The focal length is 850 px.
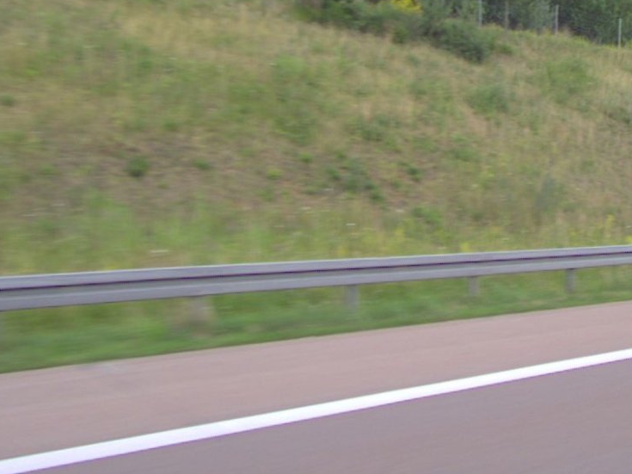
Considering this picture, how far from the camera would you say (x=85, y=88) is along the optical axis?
717 inches

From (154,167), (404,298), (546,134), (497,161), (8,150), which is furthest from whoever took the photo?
(546,134)

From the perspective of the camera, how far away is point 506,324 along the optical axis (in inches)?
394

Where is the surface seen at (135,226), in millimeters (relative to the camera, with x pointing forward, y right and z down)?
(14047, -2752, -172)

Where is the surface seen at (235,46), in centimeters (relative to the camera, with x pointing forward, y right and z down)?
(2318, -208, -487)

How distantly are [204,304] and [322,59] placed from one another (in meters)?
13.6

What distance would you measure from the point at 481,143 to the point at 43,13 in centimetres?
1106

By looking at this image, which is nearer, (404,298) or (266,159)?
(404,298)

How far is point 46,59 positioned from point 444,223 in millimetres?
8840

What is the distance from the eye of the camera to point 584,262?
41.4 ft

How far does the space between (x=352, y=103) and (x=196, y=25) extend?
195 inches

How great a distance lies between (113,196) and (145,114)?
12.2 ft

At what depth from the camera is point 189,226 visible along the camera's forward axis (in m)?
14.4

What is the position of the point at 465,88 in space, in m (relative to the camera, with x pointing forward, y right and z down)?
(25.93, 4.62, -4.42)

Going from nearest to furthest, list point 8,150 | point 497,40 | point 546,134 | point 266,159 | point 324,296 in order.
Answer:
point 324,296
point 8,150
point 266,159
point 546,134
point 497,40

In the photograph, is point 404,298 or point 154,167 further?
point 154,167

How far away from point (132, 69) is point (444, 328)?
40.6 feet

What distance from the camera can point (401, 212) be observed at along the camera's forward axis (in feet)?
56.5

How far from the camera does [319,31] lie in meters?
26.2

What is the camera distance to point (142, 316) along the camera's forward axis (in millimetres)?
9634

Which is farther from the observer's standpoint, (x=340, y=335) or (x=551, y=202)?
(x=551, y=202)

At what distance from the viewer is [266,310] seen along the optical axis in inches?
403

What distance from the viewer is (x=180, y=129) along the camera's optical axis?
18.1m
